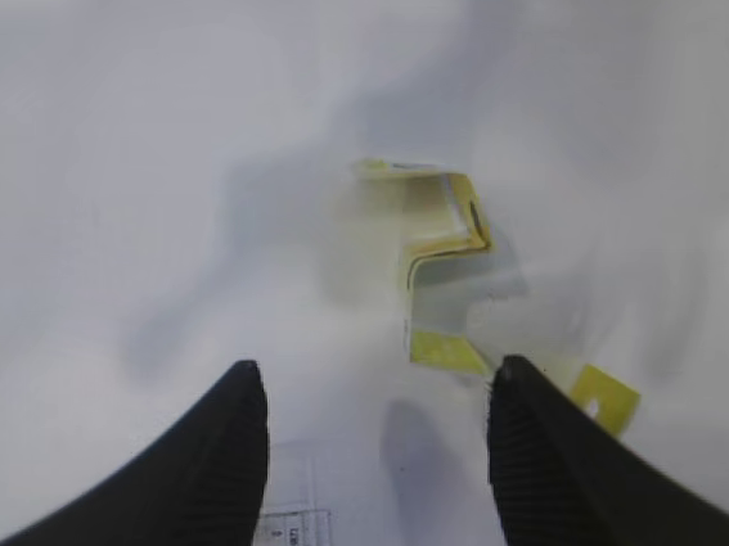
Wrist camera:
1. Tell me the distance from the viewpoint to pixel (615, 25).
About 18.4 centimeters.
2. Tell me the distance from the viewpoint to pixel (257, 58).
About 17.8 centimeters.
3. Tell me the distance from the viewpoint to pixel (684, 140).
About 19.0 centimeters.
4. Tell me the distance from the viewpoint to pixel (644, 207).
About 19.1 centimeters.
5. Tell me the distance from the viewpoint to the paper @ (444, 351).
About 19.1 centimeters.
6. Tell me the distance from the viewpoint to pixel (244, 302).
About 18.6 centimeters.
